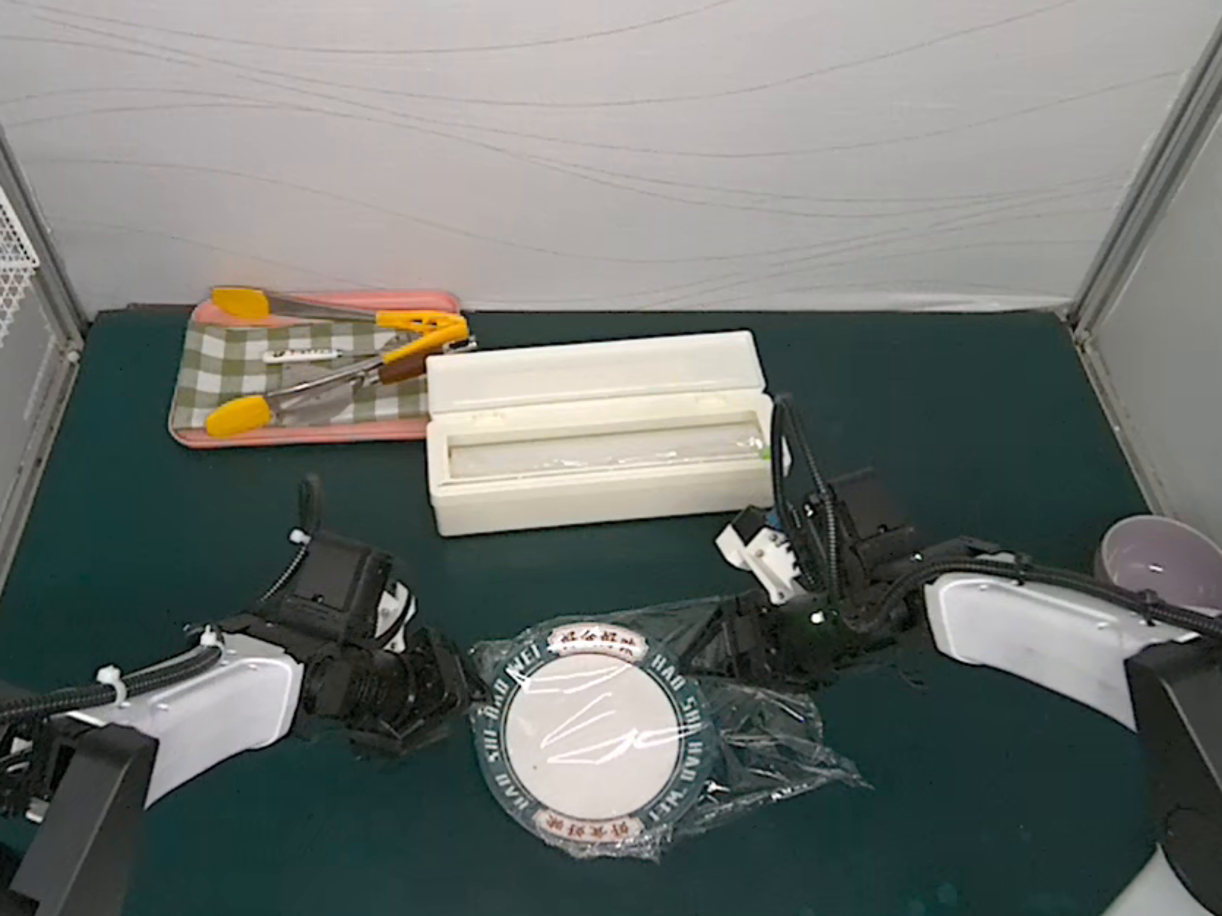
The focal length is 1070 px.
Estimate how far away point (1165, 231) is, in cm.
114.4
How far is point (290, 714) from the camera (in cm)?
65.4
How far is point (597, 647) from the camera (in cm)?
95.2
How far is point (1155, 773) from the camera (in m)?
0.50
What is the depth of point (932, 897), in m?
0.83
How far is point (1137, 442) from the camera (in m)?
1.18
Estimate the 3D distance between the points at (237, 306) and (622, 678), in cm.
62.0
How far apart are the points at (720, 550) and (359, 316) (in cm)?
52.8
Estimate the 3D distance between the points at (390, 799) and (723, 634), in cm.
30.2
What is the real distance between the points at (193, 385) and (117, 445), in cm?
9.9
